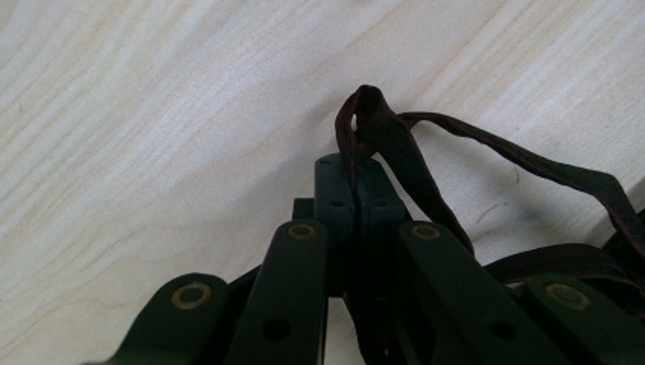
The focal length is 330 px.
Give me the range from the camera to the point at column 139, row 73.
114 millimetres.
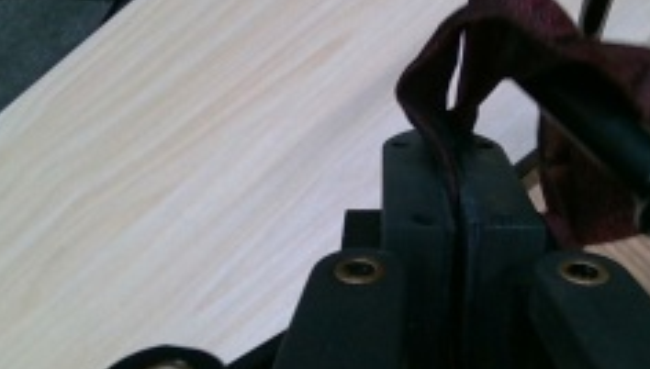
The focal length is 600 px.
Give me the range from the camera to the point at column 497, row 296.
83 millimetres.
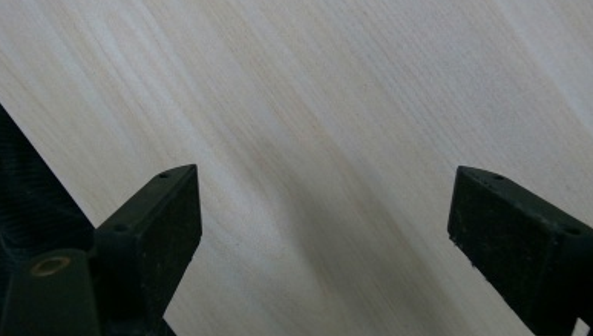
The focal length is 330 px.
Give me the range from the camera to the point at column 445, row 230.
139 millimetres.
